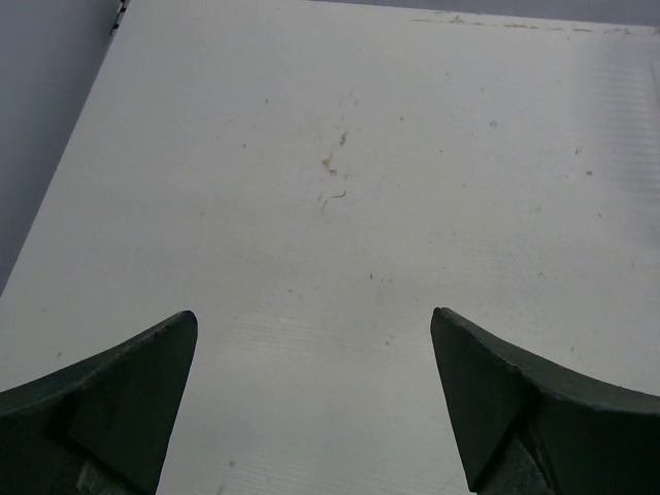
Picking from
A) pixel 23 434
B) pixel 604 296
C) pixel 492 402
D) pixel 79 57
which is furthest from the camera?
pixel 79 57

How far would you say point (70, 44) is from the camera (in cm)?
48.0

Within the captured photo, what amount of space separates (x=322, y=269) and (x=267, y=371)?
10.6cm

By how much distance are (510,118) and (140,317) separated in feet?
1.417

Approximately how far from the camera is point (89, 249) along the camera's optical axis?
0.406 m

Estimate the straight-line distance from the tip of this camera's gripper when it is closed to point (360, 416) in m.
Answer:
0.227

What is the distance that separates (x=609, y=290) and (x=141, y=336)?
1.305 ft

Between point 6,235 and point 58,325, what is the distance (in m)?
0.121

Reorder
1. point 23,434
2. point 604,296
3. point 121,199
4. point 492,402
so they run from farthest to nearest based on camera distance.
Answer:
point 121,199 > point 604,296 > point 492,402 > point 23,434

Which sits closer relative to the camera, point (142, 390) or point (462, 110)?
point (142, 390)

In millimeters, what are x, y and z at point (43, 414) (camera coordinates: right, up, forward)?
(-51, -28, 69)

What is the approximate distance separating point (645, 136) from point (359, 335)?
0.365 m

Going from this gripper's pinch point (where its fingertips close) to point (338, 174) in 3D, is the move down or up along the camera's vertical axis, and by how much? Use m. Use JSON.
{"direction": "up", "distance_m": 0.104}

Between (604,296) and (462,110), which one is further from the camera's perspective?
(462,110)

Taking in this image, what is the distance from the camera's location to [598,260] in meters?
0.376

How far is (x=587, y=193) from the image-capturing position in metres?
0.399

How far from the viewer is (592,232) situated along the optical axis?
385 millimetres

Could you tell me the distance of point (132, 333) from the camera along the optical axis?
1.230 ft

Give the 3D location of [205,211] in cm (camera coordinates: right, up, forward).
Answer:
(-13.5, 4.0, 41.3)

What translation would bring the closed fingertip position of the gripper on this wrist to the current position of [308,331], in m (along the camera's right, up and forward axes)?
(-0.017, -0.049, 0.219)

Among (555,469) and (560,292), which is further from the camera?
(560,292)

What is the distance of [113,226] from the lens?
41.3 cm

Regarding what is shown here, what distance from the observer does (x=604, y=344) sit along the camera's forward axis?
0.350m

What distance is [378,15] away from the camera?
491 millimetres

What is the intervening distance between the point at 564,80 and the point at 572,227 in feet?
0.587

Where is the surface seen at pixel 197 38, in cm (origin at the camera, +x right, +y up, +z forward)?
(-17.3, 26.3, 49.4)

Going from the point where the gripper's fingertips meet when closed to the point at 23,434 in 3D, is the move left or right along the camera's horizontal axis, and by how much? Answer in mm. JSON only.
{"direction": "left", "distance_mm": 43}
